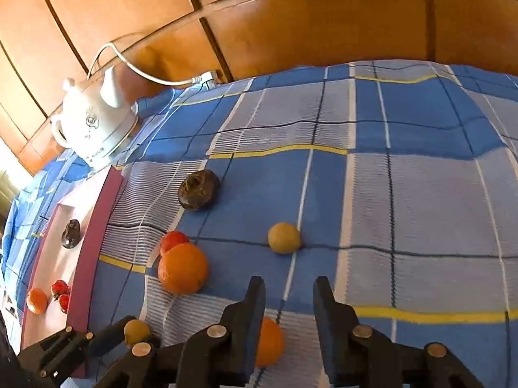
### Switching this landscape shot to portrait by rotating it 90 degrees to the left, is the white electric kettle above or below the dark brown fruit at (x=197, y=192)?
below

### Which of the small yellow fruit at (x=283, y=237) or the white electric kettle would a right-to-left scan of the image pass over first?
the small yellow fruit

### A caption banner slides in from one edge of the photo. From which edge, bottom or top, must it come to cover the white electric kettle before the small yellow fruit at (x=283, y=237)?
top

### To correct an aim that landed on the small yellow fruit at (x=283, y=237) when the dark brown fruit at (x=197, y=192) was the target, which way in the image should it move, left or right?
left

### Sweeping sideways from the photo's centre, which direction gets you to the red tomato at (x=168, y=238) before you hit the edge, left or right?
left

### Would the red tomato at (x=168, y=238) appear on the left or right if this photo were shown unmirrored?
left

